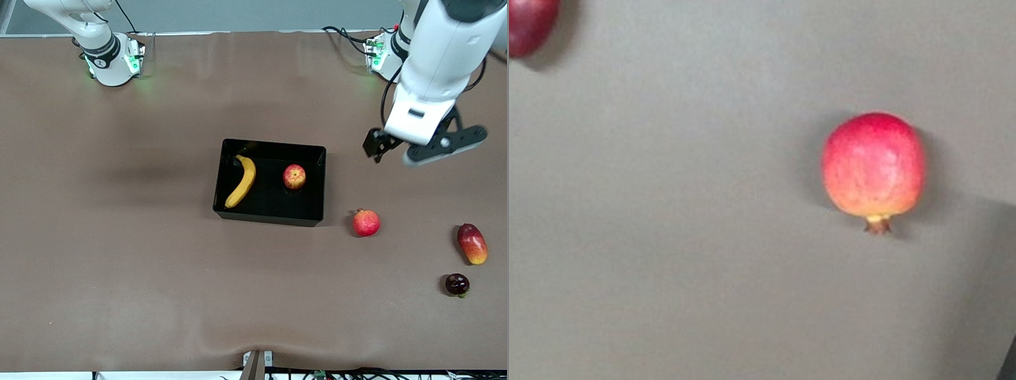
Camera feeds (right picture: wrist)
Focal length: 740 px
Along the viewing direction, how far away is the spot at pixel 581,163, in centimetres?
I'd say 63.2 centimetres.
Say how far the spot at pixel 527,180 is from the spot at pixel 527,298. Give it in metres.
I'd say 0.100 metres.
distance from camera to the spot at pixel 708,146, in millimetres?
Around 604 millimetres.
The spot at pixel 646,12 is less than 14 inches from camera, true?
no
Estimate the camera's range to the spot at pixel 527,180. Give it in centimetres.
I'd estimate 64.6 centimetres.
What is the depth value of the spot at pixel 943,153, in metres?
I'd estimate 0.556 metres.
